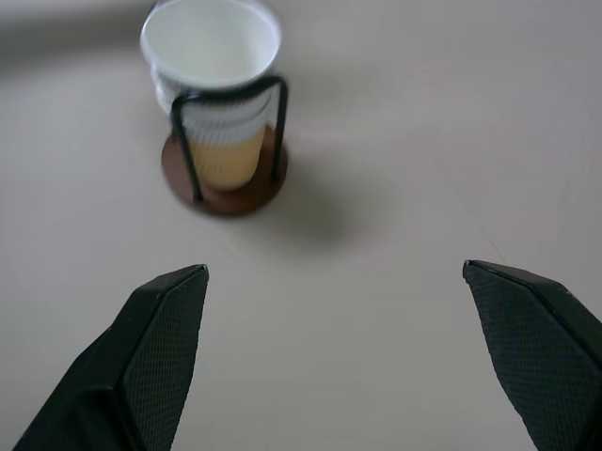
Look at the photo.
distance camera pixel (423, 153)
(Unit: mm) A rough figure will do.
=> 346 millimeters
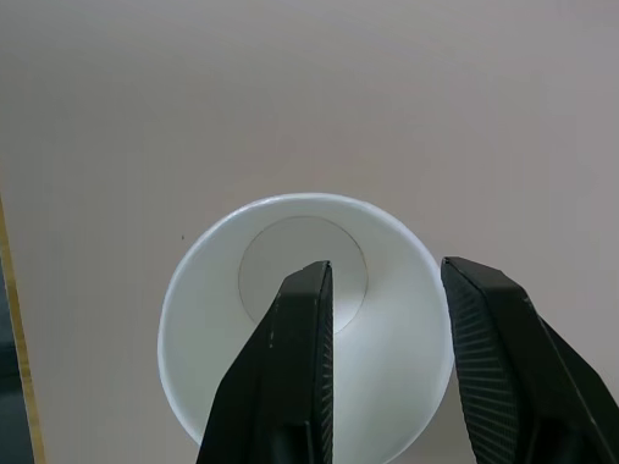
distance camera pixel (420, 88)
(Unit: mm) A rough figure will do.
=> 199 millimeters
